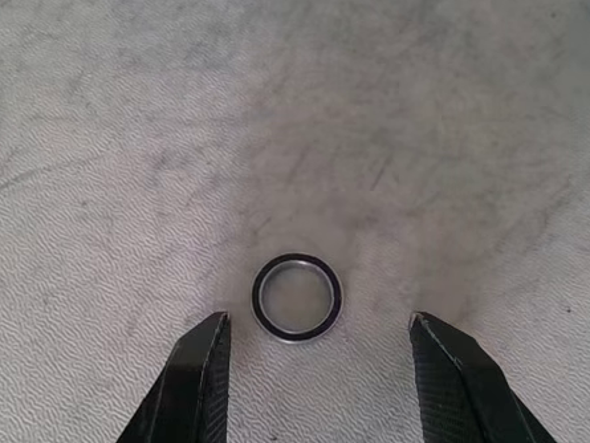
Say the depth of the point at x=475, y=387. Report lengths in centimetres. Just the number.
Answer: 7.5
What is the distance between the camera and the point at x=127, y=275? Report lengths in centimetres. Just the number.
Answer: 11.3
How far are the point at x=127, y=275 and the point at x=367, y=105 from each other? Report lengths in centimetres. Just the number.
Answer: 7.0
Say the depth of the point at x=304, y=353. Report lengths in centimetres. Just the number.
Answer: 10.8
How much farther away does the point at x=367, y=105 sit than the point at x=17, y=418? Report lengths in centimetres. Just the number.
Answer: 3.0
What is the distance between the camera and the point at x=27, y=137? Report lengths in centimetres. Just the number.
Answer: 12.7
